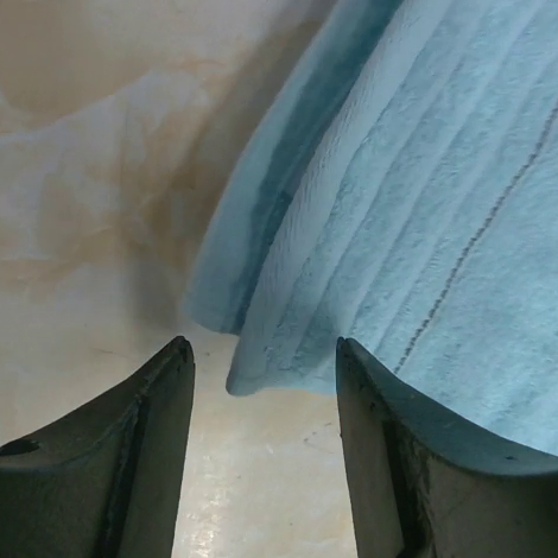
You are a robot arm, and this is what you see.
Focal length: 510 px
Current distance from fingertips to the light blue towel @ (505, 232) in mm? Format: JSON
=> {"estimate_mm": 90}
